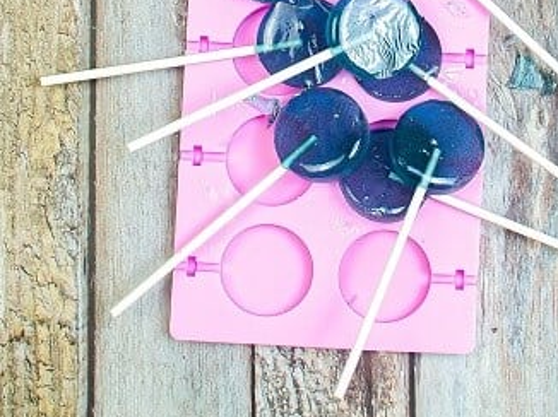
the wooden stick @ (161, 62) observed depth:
69.1 cm.
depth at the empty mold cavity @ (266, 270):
70.9 cm.
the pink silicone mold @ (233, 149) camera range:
71.0 cm.
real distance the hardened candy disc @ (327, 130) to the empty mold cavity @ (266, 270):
5.7 cm.
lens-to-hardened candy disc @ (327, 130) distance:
69.4 cm.
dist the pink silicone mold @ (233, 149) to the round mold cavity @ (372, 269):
6.5 cm.
